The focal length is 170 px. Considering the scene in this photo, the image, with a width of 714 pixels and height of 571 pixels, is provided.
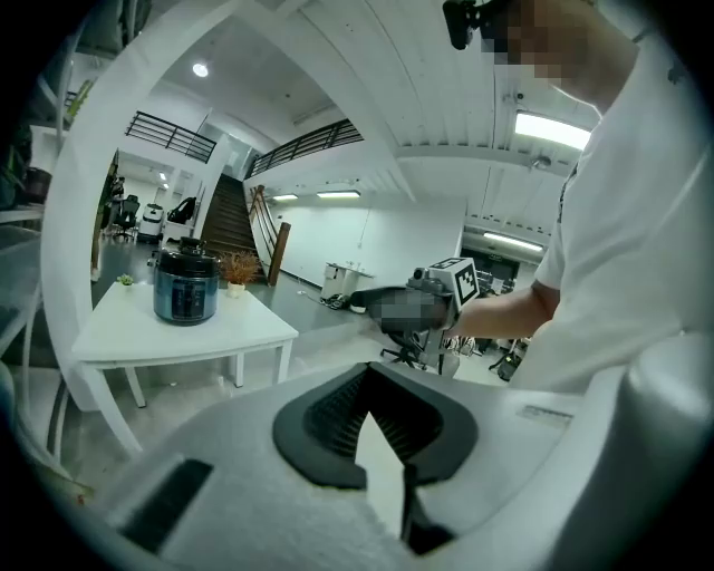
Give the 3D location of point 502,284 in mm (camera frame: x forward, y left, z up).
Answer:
(4036, -4106, -63)

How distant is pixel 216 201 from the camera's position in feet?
6.383

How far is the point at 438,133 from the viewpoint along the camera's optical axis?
1.490m

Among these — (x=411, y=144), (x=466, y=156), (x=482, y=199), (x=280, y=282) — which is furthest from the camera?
(x=280, y=282)

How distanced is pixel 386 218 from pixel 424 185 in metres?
1.007

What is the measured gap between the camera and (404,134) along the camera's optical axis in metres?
1.700

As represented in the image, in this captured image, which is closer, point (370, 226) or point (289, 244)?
point (370, 226)

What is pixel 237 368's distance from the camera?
0.992 metres

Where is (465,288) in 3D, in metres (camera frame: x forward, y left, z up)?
(0.236, -0.163, -0.009)

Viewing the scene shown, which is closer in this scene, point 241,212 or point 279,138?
point 241,212

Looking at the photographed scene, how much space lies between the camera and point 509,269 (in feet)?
12.868

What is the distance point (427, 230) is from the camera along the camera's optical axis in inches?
116.63

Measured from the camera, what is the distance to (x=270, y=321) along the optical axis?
2.407ft

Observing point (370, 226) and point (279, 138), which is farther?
point (279, 138)

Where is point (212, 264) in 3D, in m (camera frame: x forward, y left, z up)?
(0.488, 0.530, 0.064)

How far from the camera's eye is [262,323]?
685 mm

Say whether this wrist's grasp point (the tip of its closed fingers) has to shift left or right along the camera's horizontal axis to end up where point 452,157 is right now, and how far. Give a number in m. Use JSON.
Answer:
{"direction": "right", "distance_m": 1.100}

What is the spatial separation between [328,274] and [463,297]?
10.673ft

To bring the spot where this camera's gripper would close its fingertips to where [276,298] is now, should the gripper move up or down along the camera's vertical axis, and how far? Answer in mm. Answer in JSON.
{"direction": "down", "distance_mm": 209}

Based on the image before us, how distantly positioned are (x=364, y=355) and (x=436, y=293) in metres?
2.209

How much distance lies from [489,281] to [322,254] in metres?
4.757

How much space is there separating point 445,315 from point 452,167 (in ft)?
8.911

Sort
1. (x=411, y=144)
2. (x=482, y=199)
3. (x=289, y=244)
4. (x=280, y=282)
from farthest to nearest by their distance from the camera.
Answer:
(x=289, y=244)
(x=280, y=282)
(x=482, y=199)
(x=411, y=144)

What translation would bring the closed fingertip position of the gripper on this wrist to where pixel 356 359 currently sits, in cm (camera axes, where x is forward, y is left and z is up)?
(196.1, 6.2, -94.7)

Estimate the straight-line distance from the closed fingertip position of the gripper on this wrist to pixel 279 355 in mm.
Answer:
770

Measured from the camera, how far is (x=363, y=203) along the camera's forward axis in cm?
371.8

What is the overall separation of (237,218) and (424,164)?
14.742 ft
